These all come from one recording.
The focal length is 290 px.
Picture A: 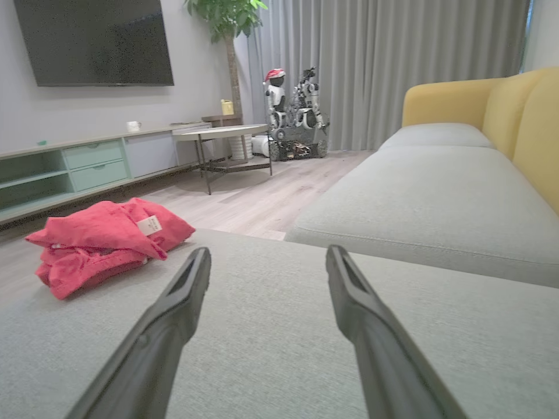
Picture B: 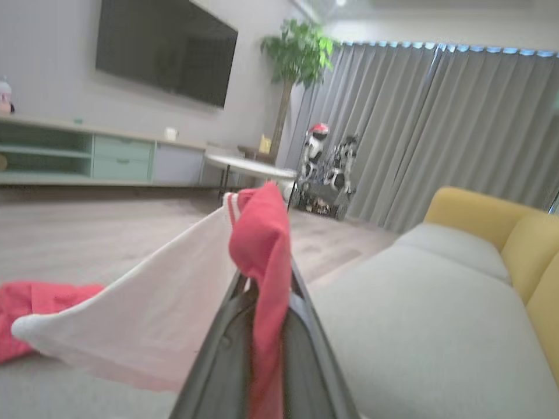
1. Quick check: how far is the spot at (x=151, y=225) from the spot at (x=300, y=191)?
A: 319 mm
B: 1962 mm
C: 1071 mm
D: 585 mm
B: 1962 mm
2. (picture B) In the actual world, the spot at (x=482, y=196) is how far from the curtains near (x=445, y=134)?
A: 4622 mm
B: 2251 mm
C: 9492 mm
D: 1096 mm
D: 1096 mm
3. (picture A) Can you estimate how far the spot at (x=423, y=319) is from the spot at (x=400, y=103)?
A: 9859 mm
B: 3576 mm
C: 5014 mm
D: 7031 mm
B: 3576 mm
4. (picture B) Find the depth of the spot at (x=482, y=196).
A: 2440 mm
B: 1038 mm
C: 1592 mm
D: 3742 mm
A: 2440 mm
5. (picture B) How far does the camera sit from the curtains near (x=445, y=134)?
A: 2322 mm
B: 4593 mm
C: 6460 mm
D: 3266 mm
D: 3266 mm
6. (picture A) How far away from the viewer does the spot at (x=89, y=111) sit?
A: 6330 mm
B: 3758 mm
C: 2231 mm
C: 2231 mm
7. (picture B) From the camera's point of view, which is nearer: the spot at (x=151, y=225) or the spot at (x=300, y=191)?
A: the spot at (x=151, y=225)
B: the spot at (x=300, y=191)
A: the spot at (x=151, y=225)
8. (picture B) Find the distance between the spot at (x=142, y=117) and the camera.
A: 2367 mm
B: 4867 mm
A: 2367 mm
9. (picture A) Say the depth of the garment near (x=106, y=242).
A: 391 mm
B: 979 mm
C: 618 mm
A: 391 mm
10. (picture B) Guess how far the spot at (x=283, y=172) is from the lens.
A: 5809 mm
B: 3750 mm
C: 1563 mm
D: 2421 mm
D: 2421 mm
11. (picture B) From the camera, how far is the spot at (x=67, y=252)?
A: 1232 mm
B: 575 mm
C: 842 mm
A: 1232 mm
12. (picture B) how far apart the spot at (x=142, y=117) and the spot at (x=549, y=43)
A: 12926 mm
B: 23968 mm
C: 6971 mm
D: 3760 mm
D: 3760 mm
